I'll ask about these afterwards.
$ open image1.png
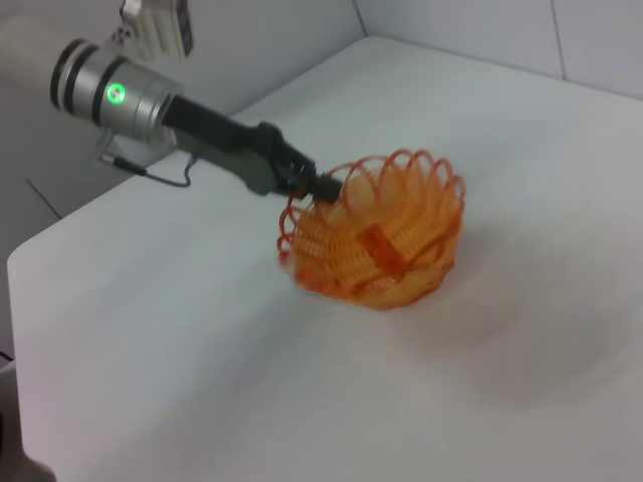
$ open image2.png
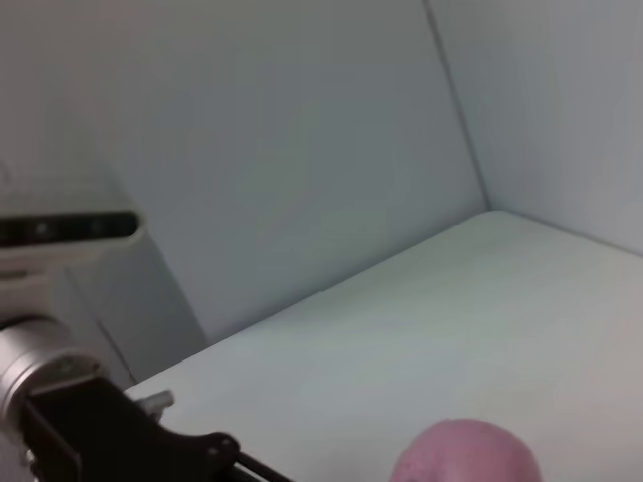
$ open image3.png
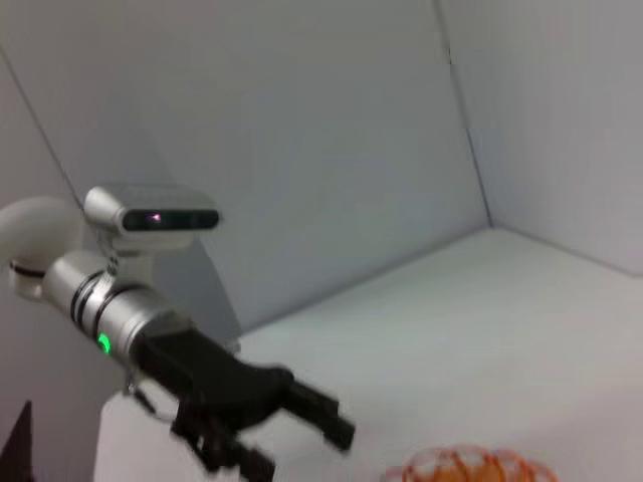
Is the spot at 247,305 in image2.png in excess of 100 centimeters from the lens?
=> no
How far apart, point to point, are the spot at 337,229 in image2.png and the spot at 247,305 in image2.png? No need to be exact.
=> about 14 centimeters
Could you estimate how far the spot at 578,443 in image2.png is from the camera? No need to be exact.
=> about 40 centimeters
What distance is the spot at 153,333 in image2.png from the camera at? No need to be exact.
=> about 109 centimeters
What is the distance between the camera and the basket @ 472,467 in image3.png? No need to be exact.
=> about 46 centimeters
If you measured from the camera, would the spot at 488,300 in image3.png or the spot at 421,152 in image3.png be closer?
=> the spot at 488,300 in image3.png
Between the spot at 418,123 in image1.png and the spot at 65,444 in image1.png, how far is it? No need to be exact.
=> about 46 centimeters
